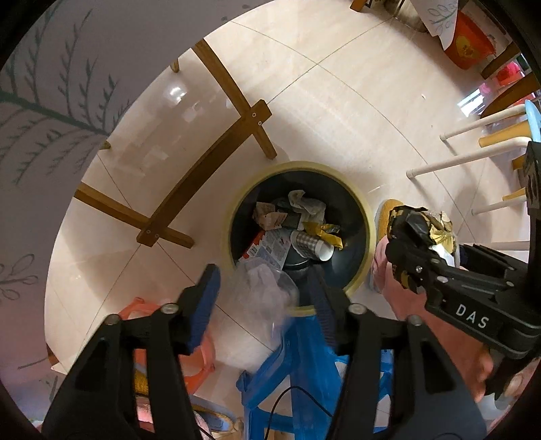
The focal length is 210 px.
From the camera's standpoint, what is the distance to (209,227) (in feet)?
1.95

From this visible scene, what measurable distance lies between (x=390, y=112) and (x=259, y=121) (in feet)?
1.57

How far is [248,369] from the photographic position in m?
0.57

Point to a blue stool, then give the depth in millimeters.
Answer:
[304, 371], 323 millimeters

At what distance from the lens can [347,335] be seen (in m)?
0.06

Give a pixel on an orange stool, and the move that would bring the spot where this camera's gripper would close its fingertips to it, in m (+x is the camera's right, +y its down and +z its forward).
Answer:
[203, 359], offset (-0.204, 0.435, 0.401)

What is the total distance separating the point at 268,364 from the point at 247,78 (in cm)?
87.5

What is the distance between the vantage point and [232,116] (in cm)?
63.0

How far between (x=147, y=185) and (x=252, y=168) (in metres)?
0.38

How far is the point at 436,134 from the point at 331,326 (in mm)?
854

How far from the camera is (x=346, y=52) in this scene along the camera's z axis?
23.06 inches

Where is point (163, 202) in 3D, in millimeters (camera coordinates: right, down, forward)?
(-242, -25, 447)

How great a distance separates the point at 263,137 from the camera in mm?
488

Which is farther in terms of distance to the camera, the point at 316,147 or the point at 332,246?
the point at 316,147

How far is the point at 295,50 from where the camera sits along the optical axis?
60.0cm

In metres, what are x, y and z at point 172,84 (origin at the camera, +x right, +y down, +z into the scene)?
(-0.373, -0.510, 0.655)

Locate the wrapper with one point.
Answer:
[423,222]

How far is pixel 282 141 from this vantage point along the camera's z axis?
0.59 m

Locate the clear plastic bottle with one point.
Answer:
[266,304]

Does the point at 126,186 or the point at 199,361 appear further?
the point at 126,186

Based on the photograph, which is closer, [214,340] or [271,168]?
[271,168]

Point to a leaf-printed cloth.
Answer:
[50, 102]
